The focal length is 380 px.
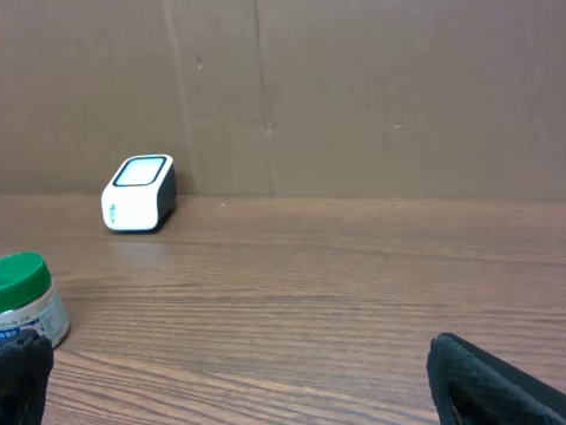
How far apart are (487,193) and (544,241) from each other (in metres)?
0.123

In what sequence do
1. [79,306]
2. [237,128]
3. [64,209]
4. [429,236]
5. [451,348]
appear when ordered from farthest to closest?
1. [64,209]
2. [237,128]
3. [429,236]
4. [79,306]
5. [451,348]

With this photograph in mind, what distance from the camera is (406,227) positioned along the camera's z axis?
0.531 metres

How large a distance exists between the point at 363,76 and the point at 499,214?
0.263 m

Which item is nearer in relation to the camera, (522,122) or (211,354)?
(211,354)

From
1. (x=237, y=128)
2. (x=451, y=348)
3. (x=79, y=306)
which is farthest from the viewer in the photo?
(x=237, y=128)

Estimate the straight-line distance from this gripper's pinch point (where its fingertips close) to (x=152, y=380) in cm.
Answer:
26.8

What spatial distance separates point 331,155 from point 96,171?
18.13 inches

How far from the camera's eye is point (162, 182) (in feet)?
1.848

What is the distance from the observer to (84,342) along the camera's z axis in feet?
1.184

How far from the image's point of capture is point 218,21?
1.820ft

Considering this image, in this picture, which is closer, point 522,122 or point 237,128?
point 522,122

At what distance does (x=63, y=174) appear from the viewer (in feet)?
2.456

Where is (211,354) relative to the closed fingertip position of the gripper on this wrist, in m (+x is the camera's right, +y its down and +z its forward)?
(-0.055, 0.094, 0.246)

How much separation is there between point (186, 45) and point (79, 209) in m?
0.348

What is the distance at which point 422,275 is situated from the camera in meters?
0.430

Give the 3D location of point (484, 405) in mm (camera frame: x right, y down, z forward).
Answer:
(40, 38, 80)

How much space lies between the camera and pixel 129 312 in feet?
1.308

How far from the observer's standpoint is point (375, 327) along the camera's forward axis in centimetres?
36.3

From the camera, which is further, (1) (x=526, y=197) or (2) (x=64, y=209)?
(2) (x=64, y=209)

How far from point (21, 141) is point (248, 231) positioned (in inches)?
21.86

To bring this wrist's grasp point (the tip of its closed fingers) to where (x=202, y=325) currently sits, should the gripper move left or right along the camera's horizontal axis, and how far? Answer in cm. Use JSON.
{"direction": "left", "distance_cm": 7.2}

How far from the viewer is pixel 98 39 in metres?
0.606

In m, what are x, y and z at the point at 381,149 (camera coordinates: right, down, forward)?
(0.145, -0.094, 0.586)

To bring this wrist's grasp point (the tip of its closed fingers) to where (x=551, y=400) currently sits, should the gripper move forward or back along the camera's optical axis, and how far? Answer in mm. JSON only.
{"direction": "back", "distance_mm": 27}

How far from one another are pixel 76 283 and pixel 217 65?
1.231 feet

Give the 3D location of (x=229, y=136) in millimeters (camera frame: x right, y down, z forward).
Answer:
(-90, -126, 628)
